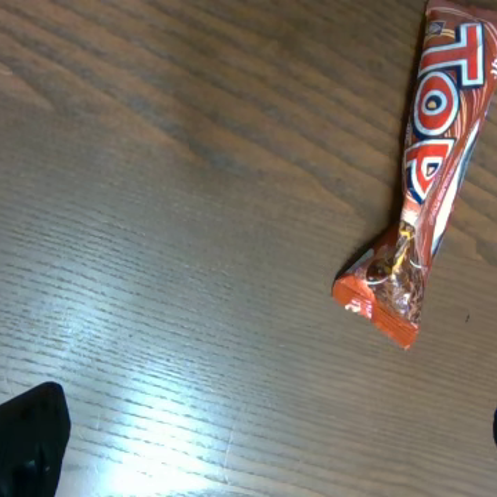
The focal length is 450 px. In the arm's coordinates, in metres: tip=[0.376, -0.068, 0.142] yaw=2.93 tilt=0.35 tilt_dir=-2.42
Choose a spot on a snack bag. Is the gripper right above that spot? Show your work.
Snack bag: pixel (472, 39)
Going straight down, the gripper lands at: (218, 263)
Error right in the image ≈ 0.120 m
Error up in the image ≈ 0.114 m
Image right, in the arm's axes = (cos(yaw), sin(yaw)) = (cos(2.93), sin(2.93)) = (-0.978, 0.210)
Image up, in the arm's axes = (-sin(yaw), cos(yaw)) = (-0.210, -0.978)
Move = error right · image right + error up · image up = 0.120 · (-0.978, 0.210) + 0.114 · (-0.210, -0.978) = (-0.141, -0.086) m
Target = tip + move = (0.376, -0.068) + (-0.141, -0.086) = (0.235, -0.154) m
Length of the move = √((-0.141)² + (-0.086)²) = 0.165 m
Lined up (within 0.02 m)? 0.165 ≥ 0.02, so no
